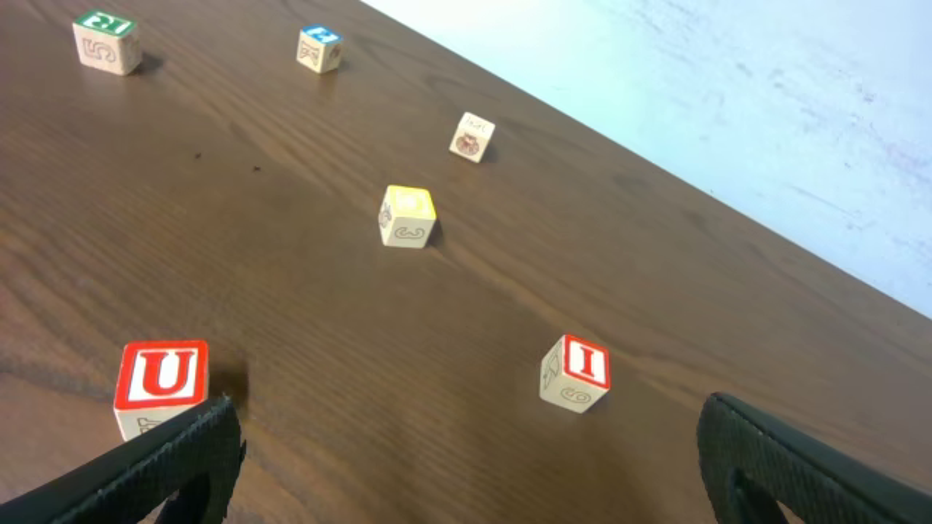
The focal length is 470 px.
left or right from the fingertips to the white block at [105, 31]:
left
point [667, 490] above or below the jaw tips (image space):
below
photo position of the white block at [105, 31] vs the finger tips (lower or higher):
higher
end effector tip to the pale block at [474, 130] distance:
0.359 metres
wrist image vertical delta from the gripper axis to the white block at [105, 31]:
0.081 metres up
